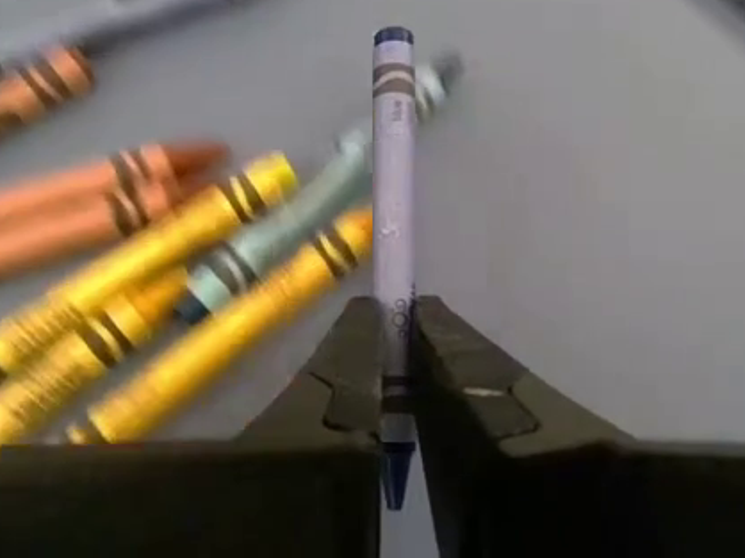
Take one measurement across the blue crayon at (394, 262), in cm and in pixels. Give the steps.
Actual span ≈ 9.1 cm
Edges: (394, 27), (394, 510)
Span in the image = 510 − 27 = 483 px
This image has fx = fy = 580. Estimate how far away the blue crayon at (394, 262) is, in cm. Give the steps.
Depth = focal length × actual span / span in the image = 580 × 9.1 / 483 = 10.9 cm
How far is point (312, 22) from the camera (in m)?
0.149
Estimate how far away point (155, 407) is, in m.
0.111
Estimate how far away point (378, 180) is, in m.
0.111
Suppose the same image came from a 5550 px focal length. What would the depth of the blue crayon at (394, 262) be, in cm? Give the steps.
Depth = focal length × actual span / span in the image = 5550 × 9.1 / 483 = 104.6 cm
